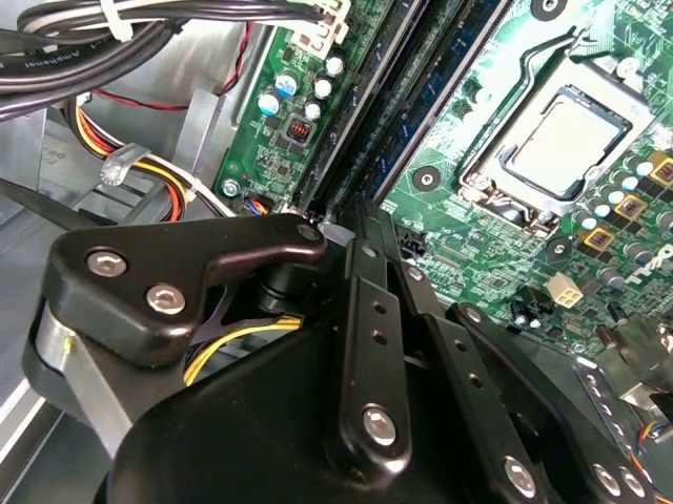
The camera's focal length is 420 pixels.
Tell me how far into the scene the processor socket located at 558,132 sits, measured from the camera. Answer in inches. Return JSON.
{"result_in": 6.4}

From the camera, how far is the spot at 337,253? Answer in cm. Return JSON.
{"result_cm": 12.5}

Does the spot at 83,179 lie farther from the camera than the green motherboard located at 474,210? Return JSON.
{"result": false}

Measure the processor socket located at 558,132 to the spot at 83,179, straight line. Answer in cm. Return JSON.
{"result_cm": 18.6}

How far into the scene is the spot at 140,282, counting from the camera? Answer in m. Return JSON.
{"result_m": 0.074}

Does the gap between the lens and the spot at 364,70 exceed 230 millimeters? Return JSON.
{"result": false}

